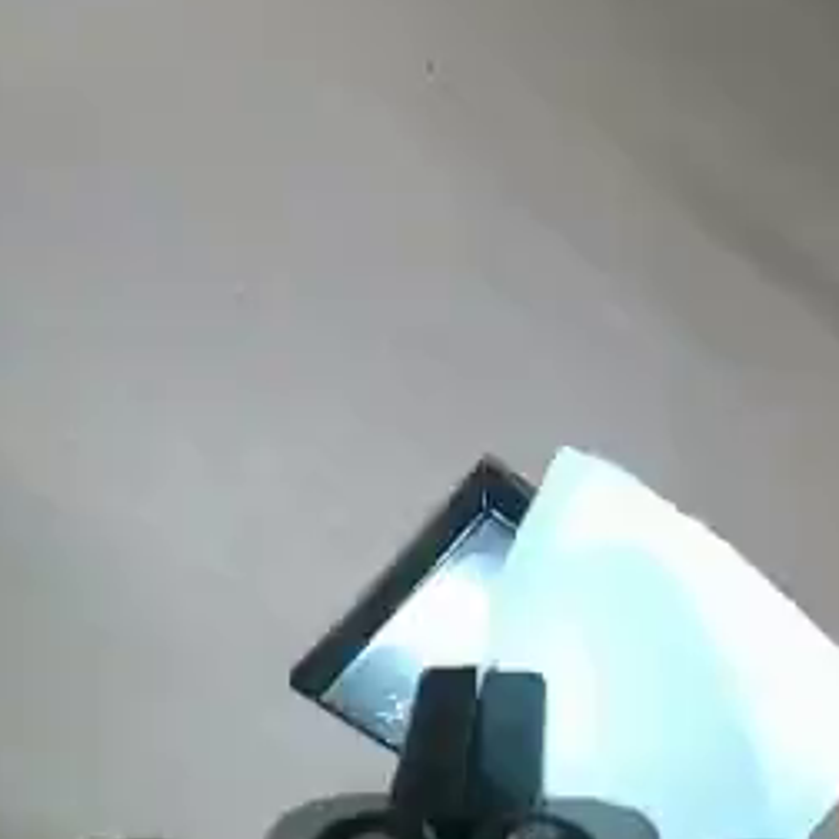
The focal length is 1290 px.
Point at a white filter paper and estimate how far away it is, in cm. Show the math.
Position in the image: (707, 707)
Endpoints: (509, 560), (820, 821)
Size in the image = √((820 - 509)² + (821 - 560)²) = 406 px
Physical size ≈ 5.5 cm
Distance from the camera = focal length × physical size / size in the image = 1290 × 5.5 / 406 = 17.5 cm
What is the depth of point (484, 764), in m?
0.124
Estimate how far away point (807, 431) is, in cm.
53.2
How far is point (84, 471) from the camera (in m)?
0.517
